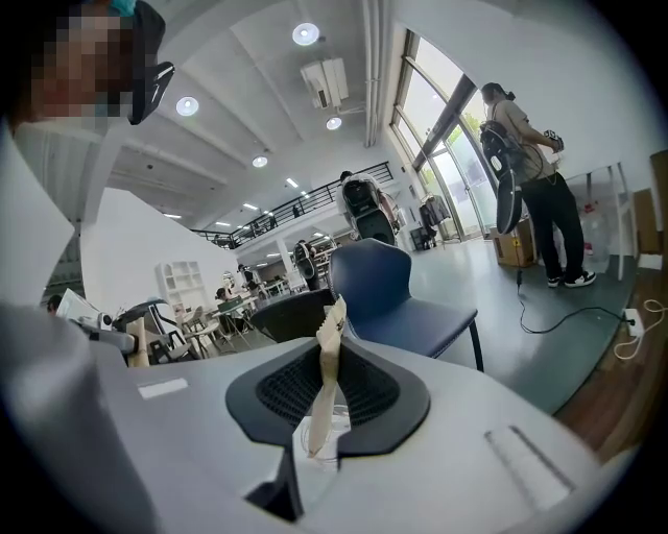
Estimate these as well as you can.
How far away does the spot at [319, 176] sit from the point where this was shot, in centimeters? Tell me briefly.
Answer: The spot at [319, 176] appears at a camera distance of 606.4 cm.
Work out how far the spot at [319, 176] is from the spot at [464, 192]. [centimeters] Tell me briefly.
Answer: The straight-line distance between the spot at [319, 176] and the spot at [464, 192] is 525.2 cm.
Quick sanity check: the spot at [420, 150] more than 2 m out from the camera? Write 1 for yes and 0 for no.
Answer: 1
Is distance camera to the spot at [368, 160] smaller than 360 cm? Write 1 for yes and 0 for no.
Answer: 0
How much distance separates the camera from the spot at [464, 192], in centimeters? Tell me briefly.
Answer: The spot at [464, 192] appears at a camera distance of 257.1 cm.
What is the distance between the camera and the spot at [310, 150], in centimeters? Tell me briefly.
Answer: The spot at [310, 150] appears at a camera distance of 550.6 cm.
